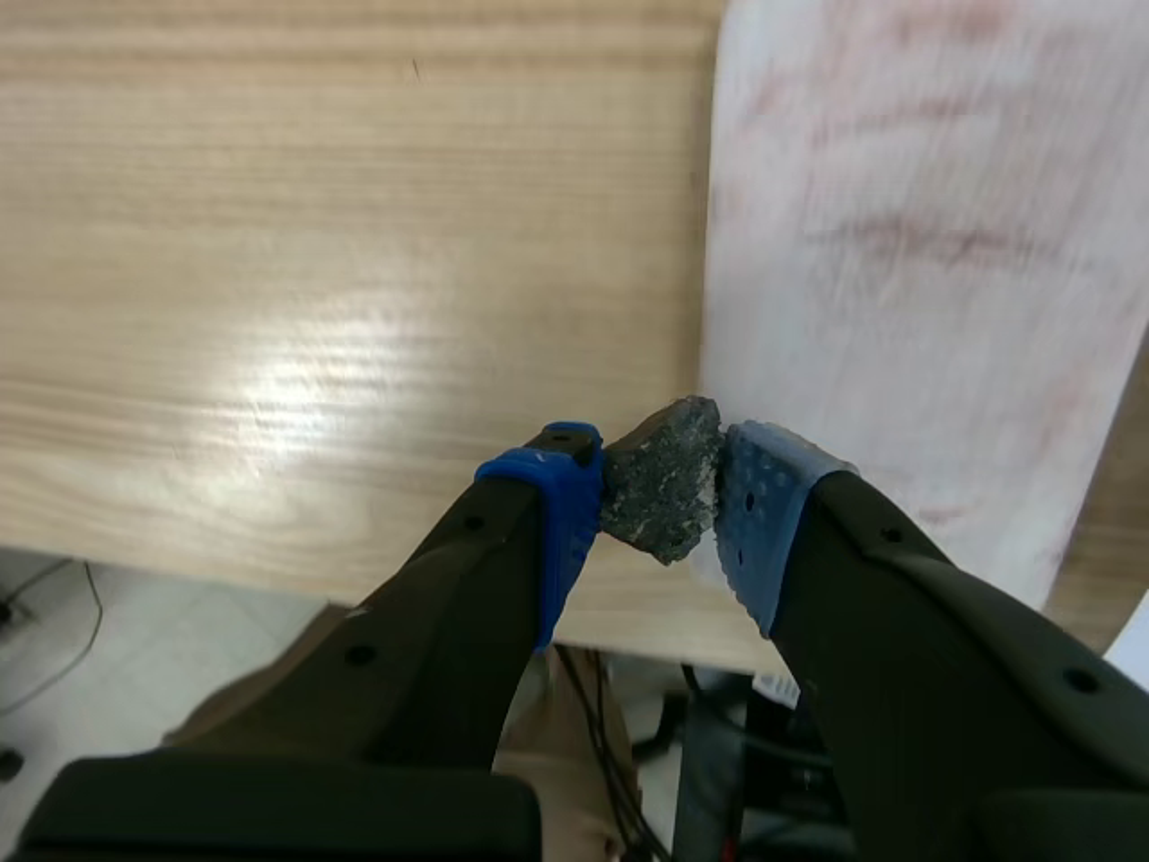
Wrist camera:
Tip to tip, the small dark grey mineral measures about 3.2 centimeters.
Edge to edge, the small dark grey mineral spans 2.2 centimeters.
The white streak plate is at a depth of 10.7 centimeters.
